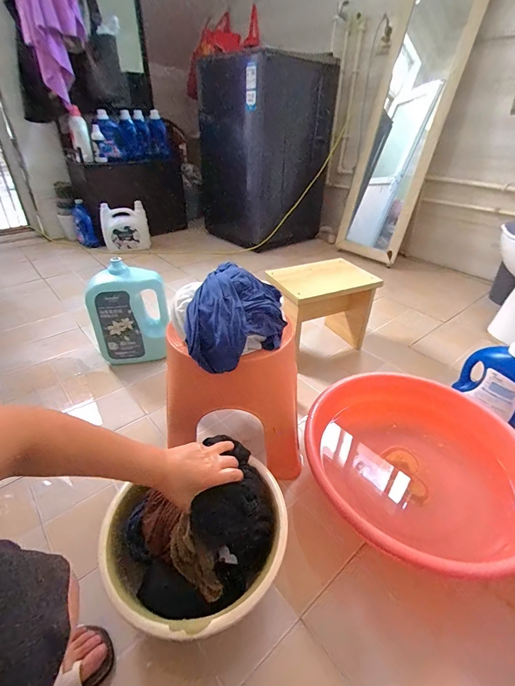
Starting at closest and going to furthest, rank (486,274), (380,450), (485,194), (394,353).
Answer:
1. (380,450)
2. (394,353)
3. (485,194)
4. (486,274)

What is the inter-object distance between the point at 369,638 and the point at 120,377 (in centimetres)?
91.5

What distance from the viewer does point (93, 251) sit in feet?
6.529

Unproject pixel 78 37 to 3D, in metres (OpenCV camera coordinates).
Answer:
(-0.886, -1.514, 1.649)

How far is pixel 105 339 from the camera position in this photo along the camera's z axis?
41.18 inches

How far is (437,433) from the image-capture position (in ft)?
2.587

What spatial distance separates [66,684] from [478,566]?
63.4 cm

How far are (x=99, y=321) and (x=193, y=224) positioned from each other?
146.3cm

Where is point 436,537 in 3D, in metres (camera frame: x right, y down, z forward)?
(0.364, 0.395, 0.676)

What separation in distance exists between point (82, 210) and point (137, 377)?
1.370 meters

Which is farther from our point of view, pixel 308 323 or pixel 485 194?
pixel 485 194

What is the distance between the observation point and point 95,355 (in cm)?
118.7

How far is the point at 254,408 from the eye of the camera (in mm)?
701

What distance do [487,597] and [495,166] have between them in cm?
177.2

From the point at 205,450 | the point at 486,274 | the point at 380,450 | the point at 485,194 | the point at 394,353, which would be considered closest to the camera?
the point at 205,450

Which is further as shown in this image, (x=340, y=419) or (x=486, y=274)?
(x=486, y=274)

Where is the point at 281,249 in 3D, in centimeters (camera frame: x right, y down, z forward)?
(15.3, -60.1, 213.4)

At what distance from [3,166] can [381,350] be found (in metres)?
2.446

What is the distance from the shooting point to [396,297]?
165.1cm

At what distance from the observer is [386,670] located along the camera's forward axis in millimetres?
573

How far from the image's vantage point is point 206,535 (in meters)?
0.546

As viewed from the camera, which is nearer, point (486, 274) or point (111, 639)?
point (111, 639)

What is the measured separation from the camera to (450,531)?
0.678 m
